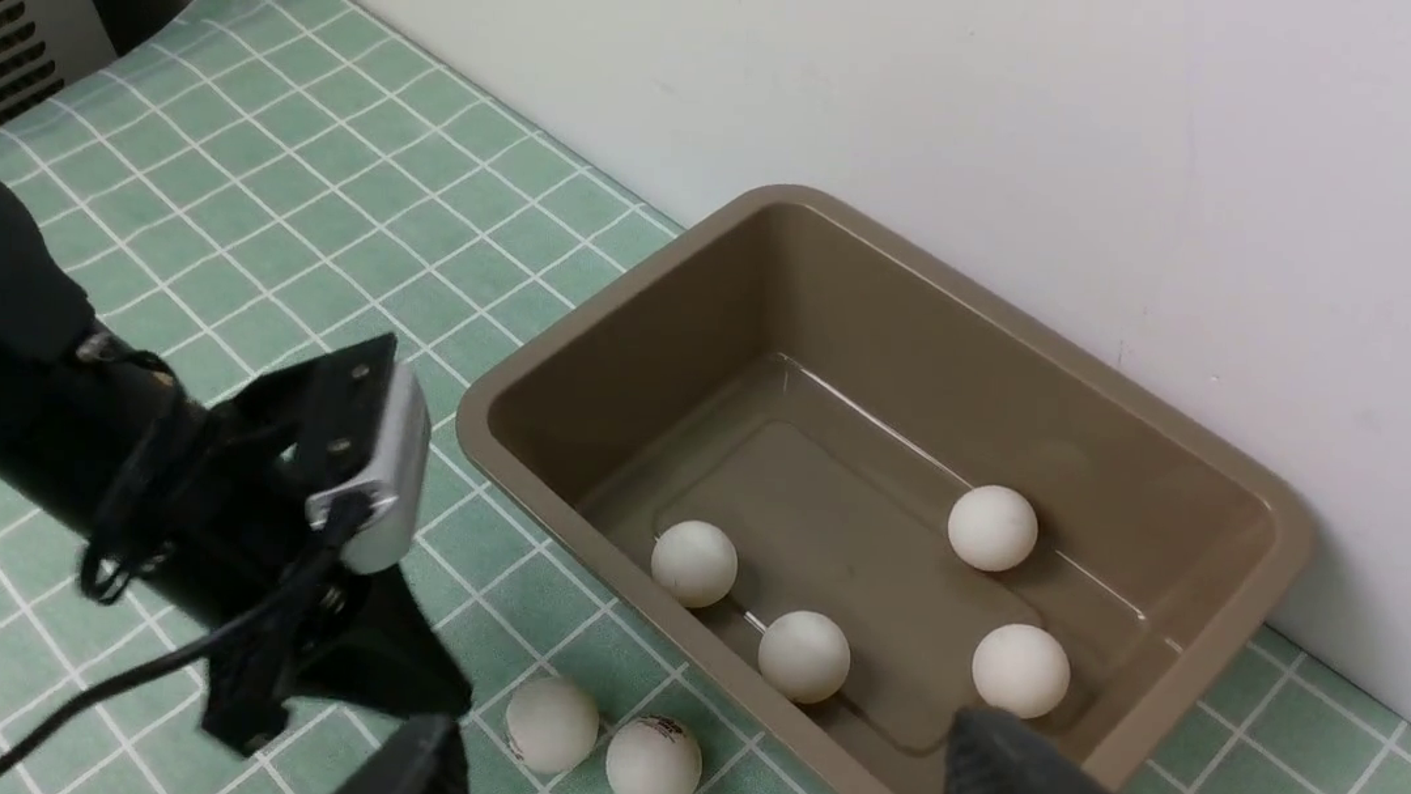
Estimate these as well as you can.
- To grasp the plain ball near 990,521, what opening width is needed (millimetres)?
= 40
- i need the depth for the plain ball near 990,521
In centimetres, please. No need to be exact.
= 55
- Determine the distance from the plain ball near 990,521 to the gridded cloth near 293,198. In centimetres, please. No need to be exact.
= 46
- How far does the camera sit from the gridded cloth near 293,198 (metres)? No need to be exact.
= 0.73
